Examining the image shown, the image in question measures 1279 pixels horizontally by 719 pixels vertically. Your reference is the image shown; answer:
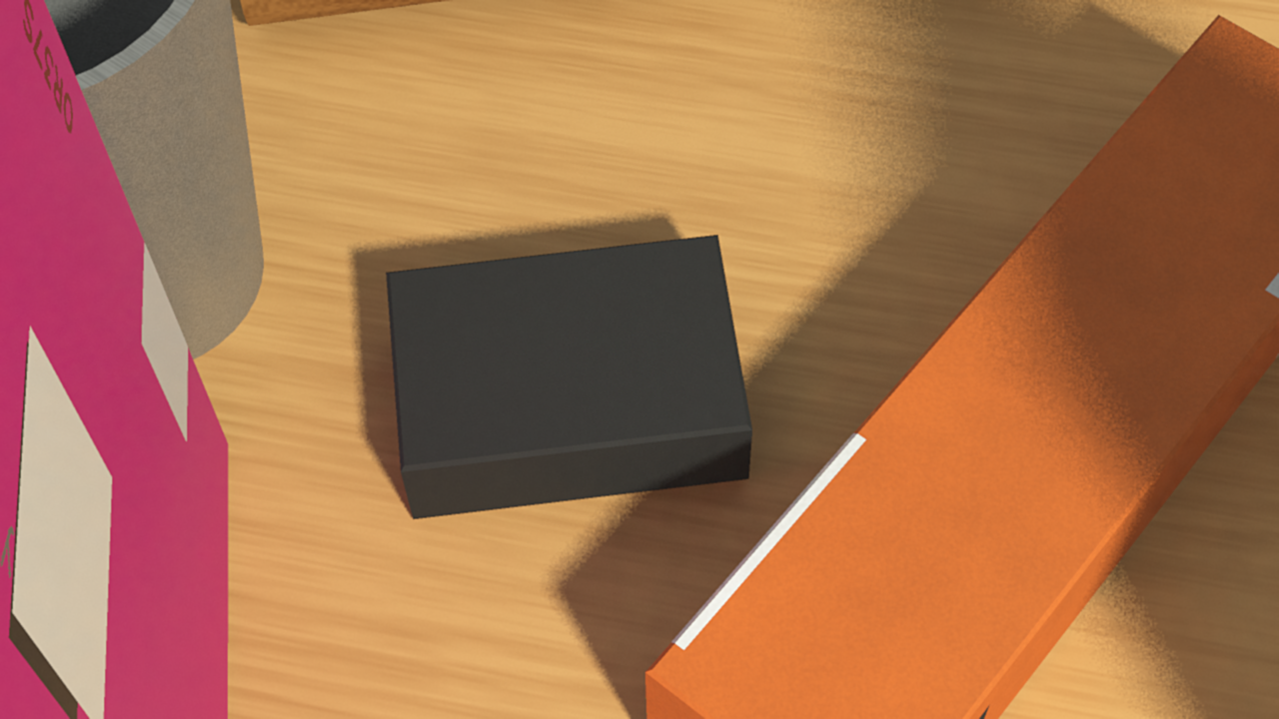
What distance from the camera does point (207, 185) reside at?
0.351m

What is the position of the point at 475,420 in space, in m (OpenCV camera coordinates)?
(-0.030, 0.011, 0.362)

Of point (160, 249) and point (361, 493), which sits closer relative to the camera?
point (160, 249)

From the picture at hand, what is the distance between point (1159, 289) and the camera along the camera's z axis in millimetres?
354

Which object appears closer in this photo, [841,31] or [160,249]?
[160,249]

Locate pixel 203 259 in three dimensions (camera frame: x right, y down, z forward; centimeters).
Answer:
(-8.0, -1.8, 36.7)

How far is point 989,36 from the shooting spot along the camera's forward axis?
0.431 metres

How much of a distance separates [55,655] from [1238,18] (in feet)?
0.973

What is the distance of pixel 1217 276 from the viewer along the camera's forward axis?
355mm

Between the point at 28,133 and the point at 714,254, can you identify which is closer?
the point at 28,133

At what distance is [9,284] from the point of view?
240mm

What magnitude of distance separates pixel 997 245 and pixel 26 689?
23.3 cm

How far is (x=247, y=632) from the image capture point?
0.365 m

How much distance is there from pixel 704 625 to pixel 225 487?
0.342 feet

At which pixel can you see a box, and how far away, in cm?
[567, 376], 36.6 cm

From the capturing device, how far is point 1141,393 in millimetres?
344

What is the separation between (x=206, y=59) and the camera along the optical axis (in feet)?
1.073

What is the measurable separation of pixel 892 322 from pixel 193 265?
0.445 ft
